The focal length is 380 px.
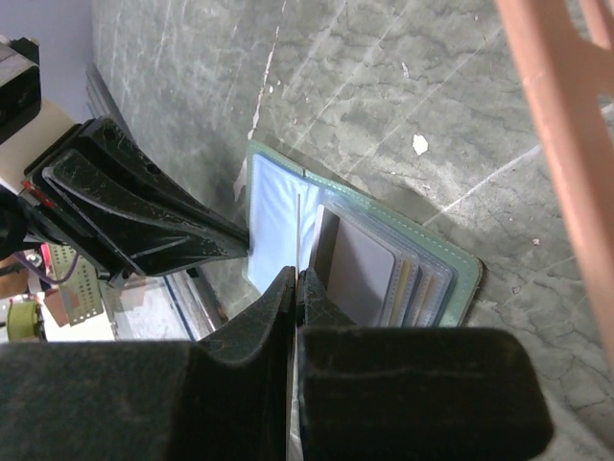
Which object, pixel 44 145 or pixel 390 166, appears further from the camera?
pixel 44 145

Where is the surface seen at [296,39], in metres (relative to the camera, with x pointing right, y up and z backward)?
(-0.009, 0.099, -0.198)

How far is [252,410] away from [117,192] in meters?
0.211

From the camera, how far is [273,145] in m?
0.230

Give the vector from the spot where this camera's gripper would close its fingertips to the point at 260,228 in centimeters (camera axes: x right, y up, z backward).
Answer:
(-3.1, 1.7, -8.8)

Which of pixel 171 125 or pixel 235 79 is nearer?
pixel 235 79

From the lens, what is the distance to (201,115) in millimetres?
307

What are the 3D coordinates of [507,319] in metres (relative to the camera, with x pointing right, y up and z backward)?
(0.067, -0.032, -0.131)

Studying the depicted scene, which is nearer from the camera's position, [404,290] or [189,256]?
[404,290]

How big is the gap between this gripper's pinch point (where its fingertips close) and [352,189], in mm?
50

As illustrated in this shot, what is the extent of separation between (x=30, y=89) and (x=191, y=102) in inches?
5.20

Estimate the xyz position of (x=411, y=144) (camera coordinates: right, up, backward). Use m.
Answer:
(0.039, 0.033, -0.152)

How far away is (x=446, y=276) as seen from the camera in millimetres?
137

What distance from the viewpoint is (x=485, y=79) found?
0.409ft

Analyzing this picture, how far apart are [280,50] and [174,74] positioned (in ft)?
0.577

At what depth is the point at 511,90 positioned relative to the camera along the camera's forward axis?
0.119 metres

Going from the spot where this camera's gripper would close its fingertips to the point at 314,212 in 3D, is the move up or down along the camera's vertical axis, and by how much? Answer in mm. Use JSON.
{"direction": "up", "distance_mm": 24}

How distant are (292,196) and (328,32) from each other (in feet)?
0.268

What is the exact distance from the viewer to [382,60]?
0.514 feet

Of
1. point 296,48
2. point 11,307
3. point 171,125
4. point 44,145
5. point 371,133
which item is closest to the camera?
point 371,133

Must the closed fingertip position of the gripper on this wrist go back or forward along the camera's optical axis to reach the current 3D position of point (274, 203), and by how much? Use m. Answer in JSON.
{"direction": "forward", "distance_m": 0.068}

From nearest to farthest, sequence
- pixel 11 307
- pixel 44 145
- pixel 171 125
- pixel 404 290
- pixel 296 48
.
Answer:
pixel 404 290 < pixel 296 48 < pixel 44 145 < pixel 171 125 < pixel 11 307

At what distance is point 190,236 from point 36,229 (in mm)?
100

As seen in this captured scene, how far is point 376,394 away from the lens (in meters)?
0.031

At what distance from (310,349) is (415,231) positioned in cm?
12.6

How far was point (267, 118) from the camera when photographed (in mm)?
231

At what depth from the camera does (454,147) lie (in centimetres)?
13.7
